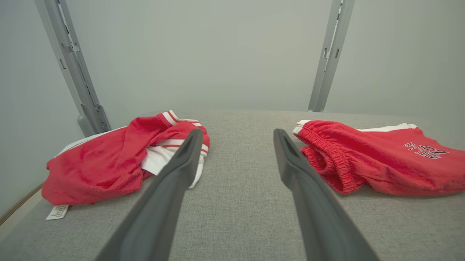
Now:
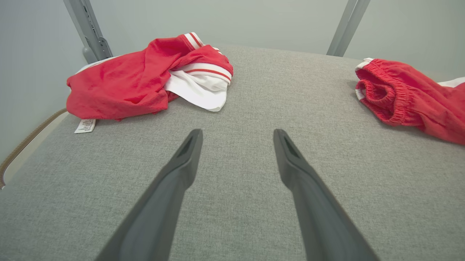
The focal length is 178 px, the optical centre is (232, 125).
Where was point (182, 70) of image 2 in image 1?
[160, 145]
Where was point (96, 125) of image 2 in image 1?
[69, 210]
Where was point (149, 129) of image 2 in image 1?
[120, 213]
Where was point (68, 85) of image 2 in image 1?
[47, 168]
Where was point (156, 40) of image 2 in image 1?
[137, 119]
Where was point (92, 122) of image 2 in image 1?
[65, 207]
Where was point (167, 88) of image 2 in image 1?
[142, 166]
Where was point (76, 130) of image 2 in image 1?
[48, 216]
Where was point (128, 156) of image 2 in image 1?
[93, 248]
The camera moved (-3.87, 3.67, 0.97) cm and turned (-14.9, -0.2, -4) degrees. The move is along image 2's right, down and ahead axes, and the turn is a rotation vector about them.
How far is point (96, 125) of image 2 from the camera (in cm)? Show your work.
Match in image 1: (69, 210)
Lens distortion: too large to triangulate
Estimated depth ~ 23.7 cm
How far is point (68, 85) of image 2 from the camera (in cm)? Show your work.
Match in image 1: (47, 168)
Lens distortion: too large to triangulate
Estimated depth ~ 24.3 cm
